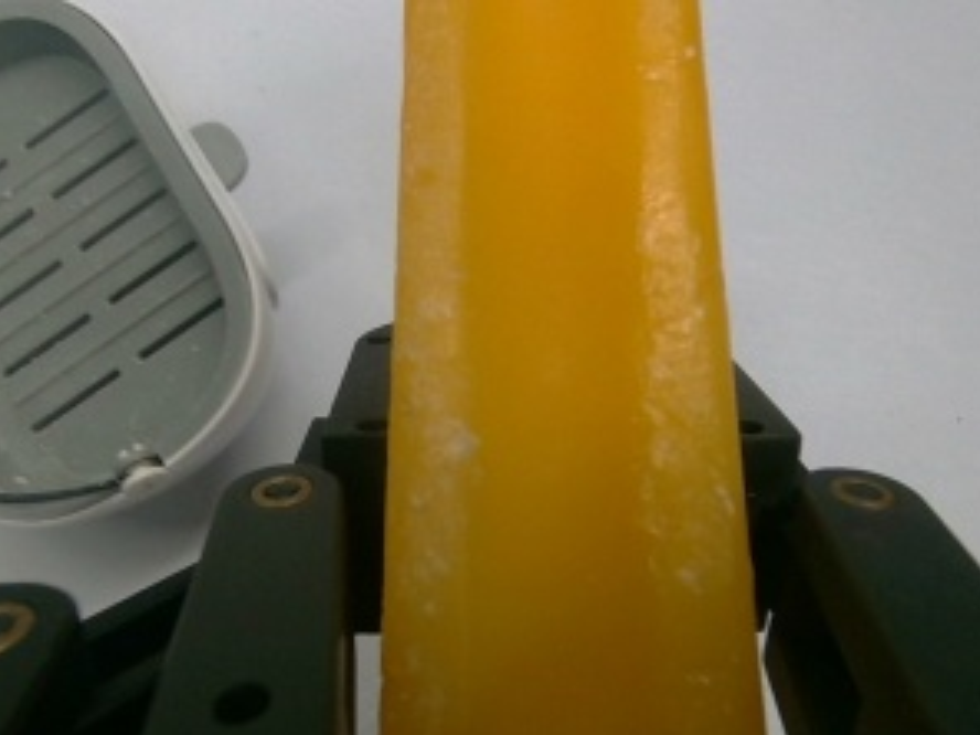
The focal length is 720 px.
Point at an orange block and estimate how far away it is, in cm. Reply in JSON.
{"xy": [561, 398], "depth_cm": 7.4}
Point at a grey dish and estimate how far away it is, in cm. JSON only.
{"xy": [31, 283], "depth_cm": 17.6}
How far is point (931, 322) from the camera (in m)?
0.233
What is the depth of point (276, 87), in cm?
23.2
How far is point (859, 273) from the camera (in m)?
0.235
